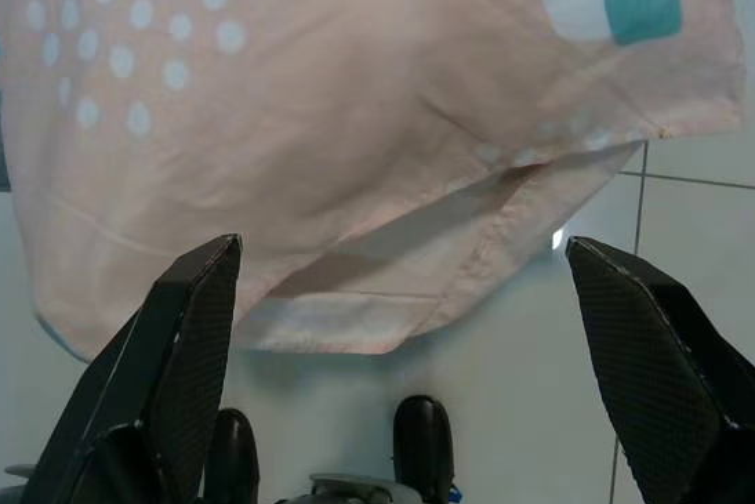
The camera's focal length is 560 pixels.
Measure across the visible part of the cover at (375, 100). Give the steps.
Physical span ≈ 41.1 cm
Opposite edges: (1, 108), (743, 94)
Apparent span = √((743 - 1)² + (108 - 94)²) = 742 px
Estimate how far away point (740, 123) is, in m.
0.307
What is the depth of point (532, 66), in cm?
28.3
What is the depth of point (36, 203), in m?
0.287
